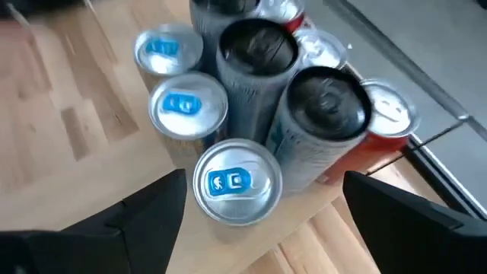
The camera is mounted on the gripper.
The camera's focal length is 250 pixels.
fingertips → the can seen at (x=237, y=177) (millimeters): 39
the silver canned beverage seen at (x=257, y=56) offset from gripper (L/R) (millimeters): left 5
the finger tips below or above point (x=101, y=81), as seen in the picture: below
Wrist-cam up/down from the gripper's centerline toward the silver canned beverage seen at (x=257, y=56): up
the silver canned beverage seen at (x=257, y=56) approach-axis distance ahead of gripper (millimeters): 74
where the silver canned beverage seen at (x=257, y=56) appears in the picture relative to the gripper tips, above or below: above
